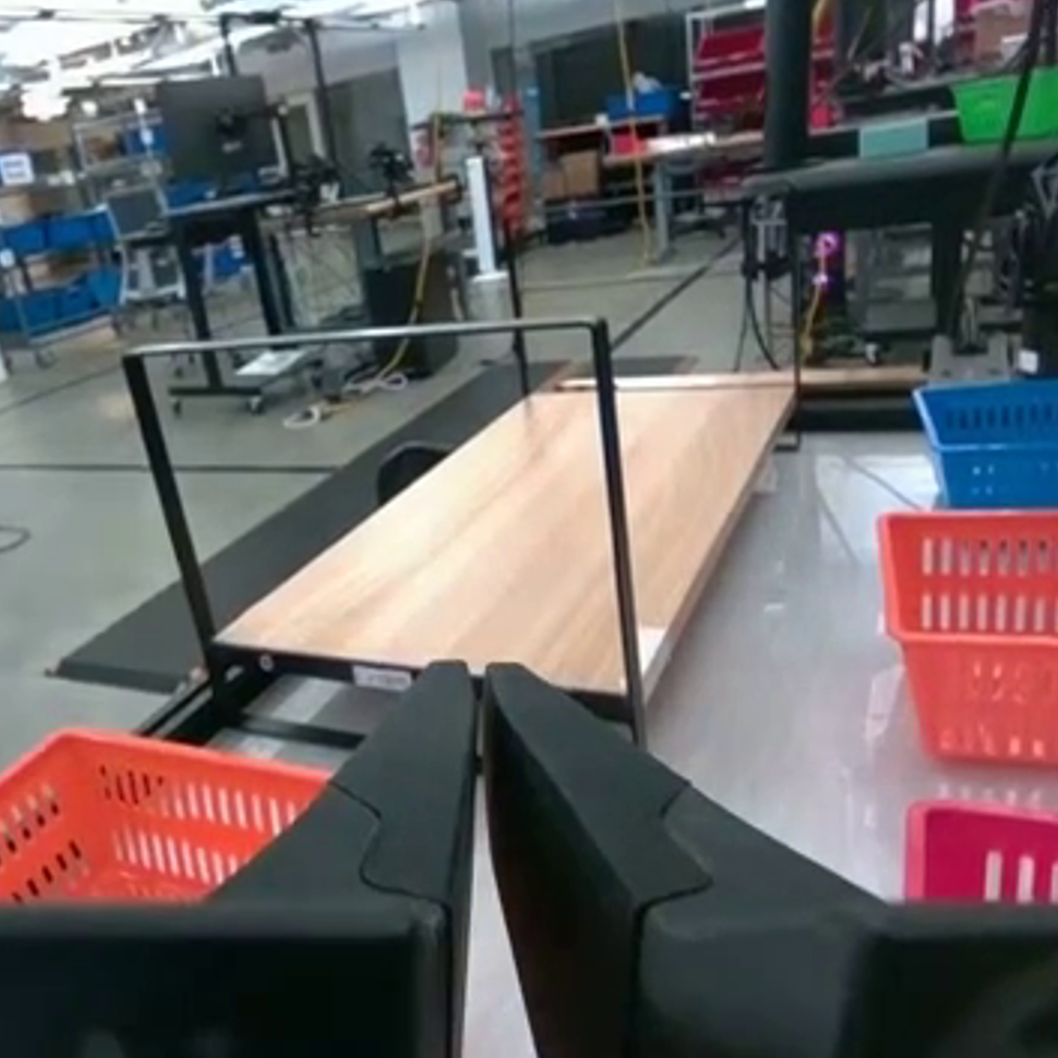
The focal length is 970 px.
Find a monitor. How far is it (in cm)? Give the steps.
Position in the image: (217, 118)
Endpoints: (214, 78), (222, 180)
Span in pixels = √((222 − 214)² + (180 − 78)²) = 102 px
Physical span ≈ 34.4 cm
Depth = focal length × physical span ÷ span in pixels = 970 × 34.4 ÷ 102 = 327.1 cm
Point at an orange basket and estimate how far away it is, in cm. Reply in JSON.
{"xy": [124, 819], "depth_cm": 36.0}
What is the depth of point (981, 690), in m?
0.363
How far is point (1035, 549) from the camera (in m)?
0.423
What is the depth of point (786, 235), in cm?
107.7
